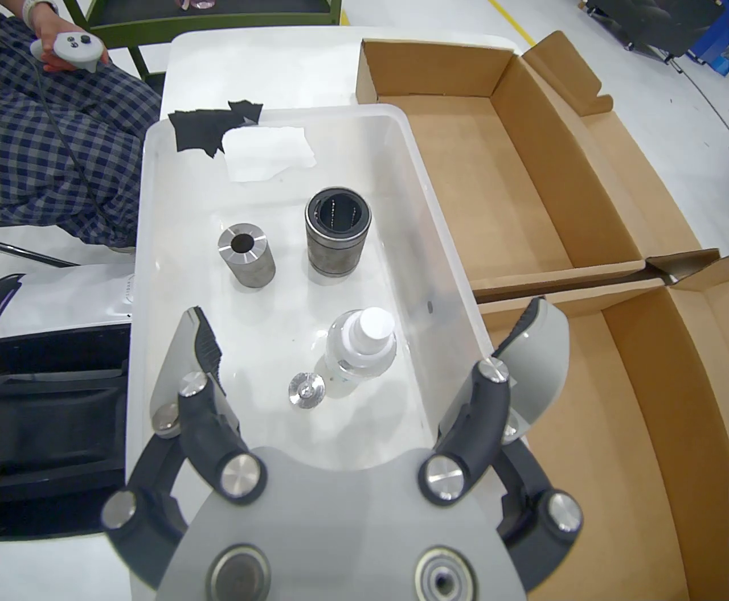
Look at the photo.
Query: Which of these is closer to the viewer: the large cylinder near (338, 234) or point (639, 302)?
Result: the large cylinder near (338, 234)
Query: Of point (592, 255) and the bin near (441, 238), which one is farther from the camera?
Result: point (592, 255)
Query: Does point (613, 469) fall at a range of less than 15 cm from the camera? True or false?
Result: false
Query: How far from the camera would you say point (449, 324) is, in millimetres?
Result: 185 mm
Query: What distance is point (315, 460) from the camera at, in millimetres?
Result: 213 mm
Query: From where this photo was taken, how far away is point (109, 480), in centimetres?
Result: 44.3 cm
